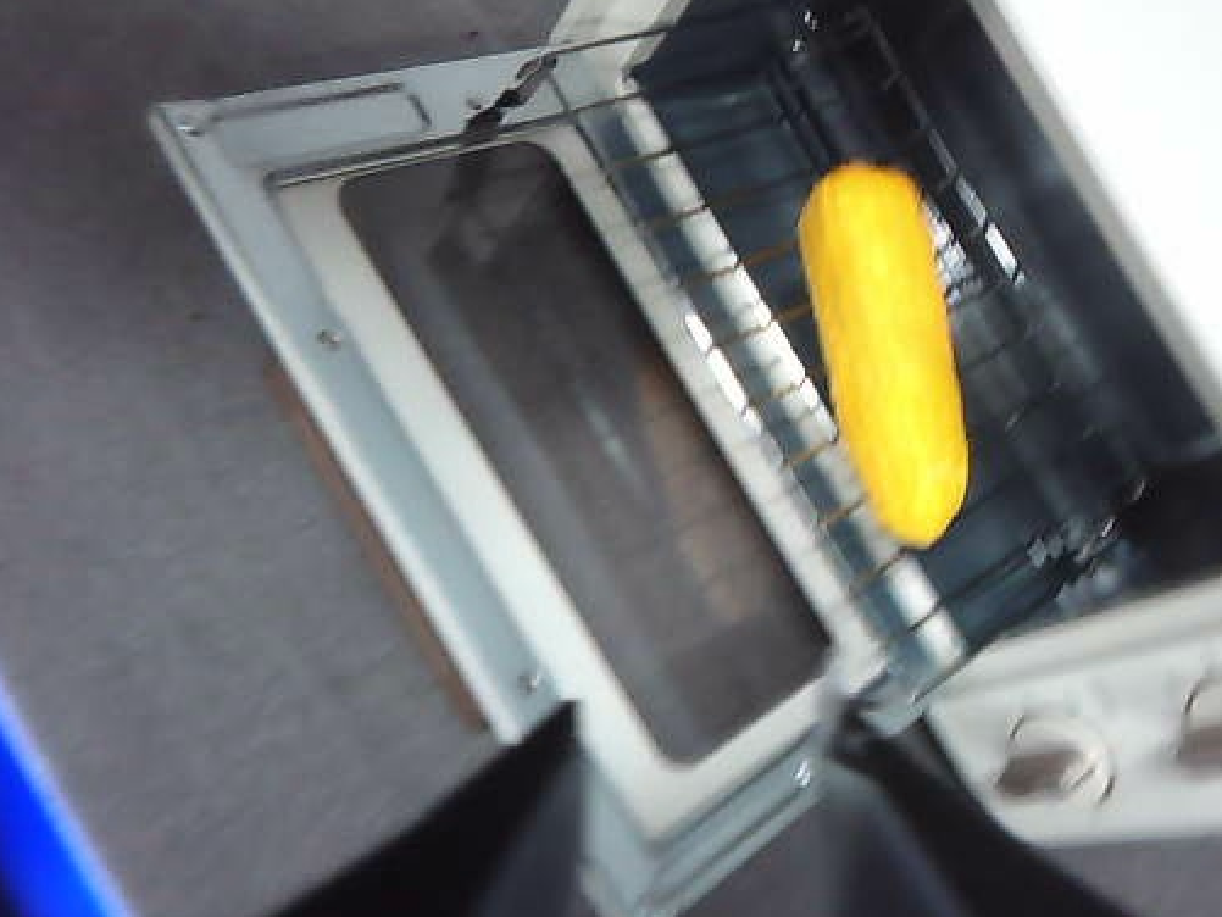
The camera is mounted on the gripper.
What distance is the yellow corn from the camera at? ~0.361 meters
What distance is the oven from the camera at? ~0.423 meters
How much does the yellow corn measure along its longest side? ~0.130 meters
Determine whether the yellow corn is narrower than 0.07 meters. Yes or no? yes
For the log: distance between the oven seen at (x=515, y=264) and the yellow corn seen at (x=869, y=252)? ~0.142 meters
